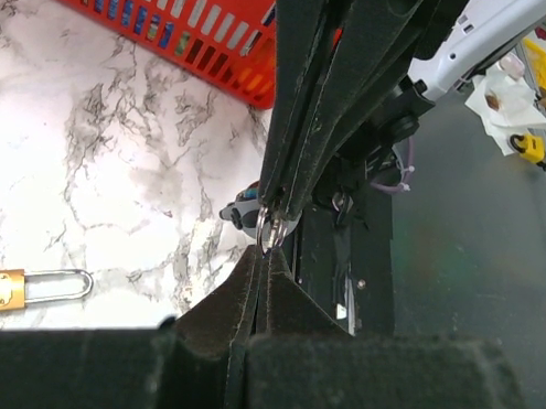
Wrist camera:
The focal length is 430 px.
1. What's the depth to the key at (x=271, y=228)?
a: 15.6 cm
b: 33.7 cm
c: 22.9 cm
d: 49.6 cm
a
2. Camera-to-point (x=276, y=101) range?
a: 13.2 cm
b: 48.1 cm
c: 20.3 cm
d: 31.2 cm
a
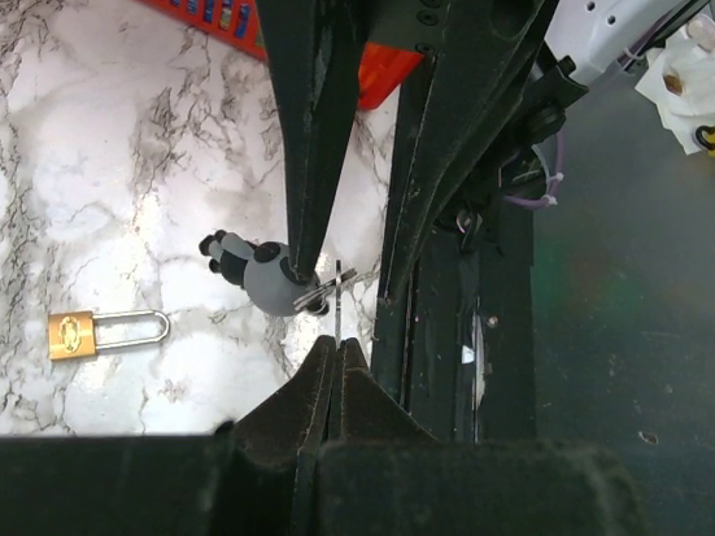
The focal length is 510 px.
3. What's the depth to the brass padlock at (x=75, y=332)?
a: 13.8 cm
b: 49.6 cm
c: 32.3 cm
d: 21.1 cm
c
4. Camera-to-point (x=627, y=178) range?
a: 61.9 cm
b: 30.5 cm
a
